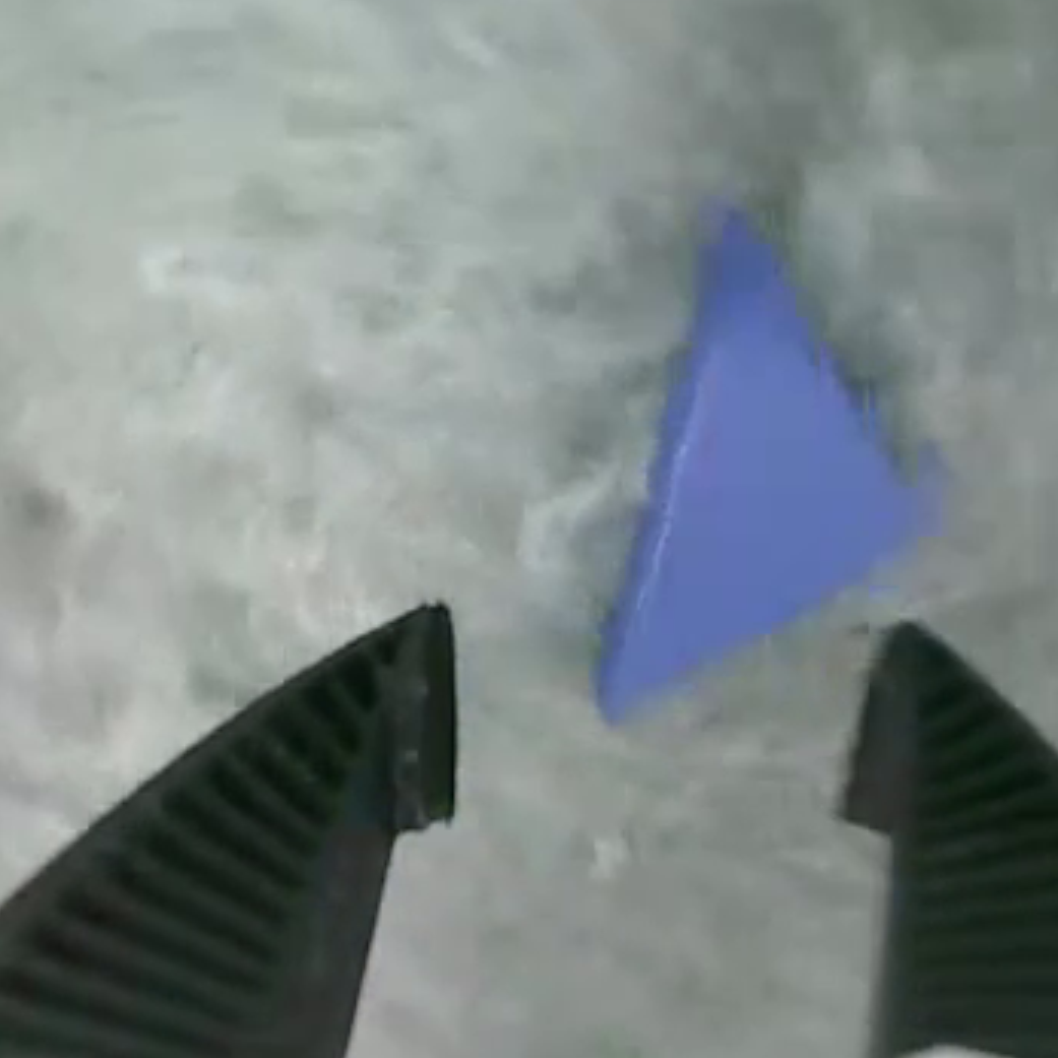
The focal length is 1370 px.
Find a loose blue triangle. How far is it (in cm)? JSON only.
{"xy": [766, 471], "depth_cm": 16.4}
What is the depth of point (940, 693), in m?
0.115
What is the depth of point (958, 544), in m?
0.172
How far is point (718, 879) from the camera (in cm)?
18.9
